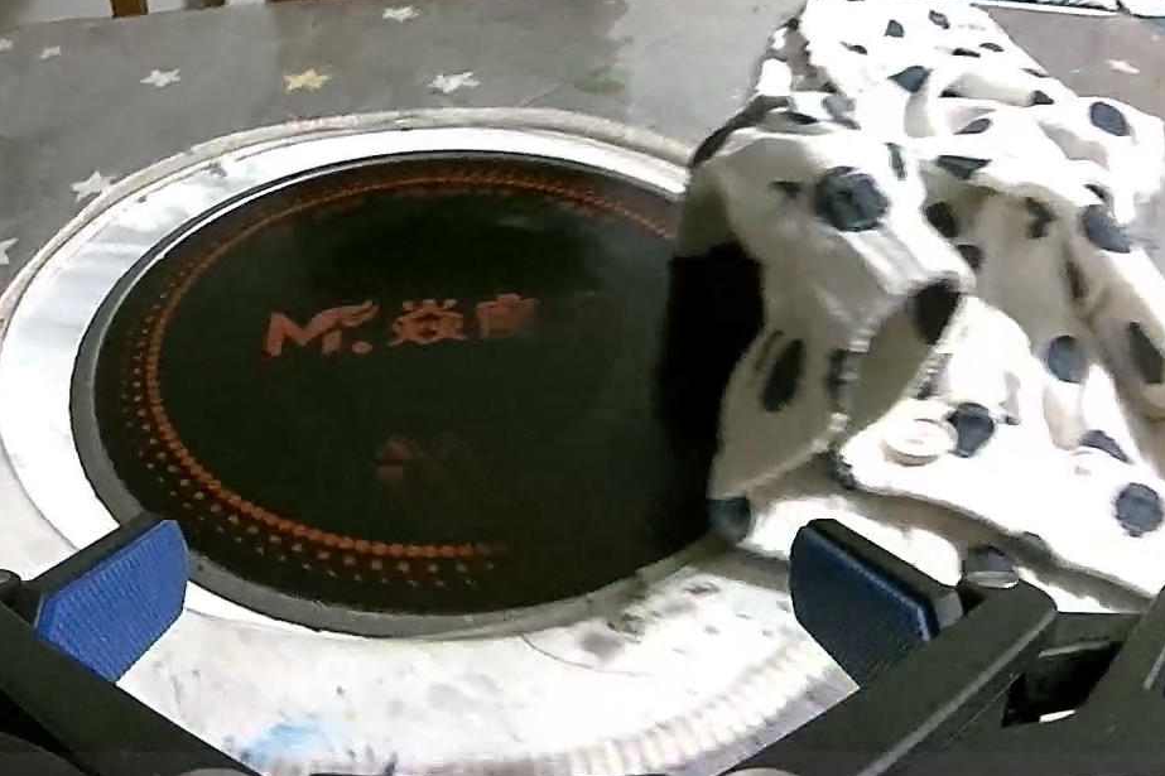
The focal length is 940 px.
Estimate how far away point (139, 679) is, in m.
0.19
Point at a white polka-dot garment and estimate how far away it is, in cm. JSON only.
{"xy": [971, 369], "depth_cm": 23.8}
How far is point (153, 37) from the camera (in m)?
0.53
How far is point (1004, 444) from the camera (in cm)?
22.0
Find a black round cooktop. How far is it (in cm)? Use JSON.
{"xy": [381, 380], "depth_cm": 27.9}
